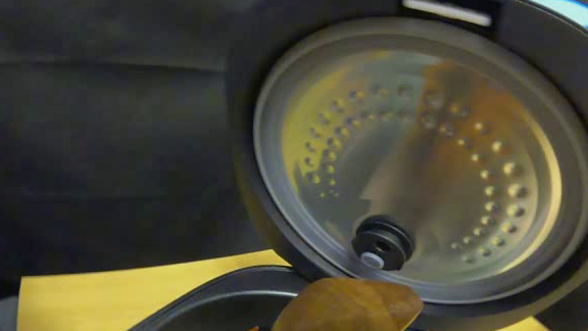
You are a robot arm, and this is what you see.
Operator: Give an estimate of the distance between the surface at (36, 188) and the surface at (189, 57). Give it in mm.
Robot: 579 mm.
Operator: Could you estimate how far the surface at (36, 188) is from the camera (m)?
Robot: 0.672 m.
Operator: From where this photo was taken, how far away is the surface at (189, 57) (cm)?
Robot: 80.5 cm.
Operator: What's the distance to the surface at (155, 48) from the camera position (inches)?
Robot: 29.0 in.
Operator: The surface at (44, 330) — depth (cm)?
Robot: 31.0 cm.
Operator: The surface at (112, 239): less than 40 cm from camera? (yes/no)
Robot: No.
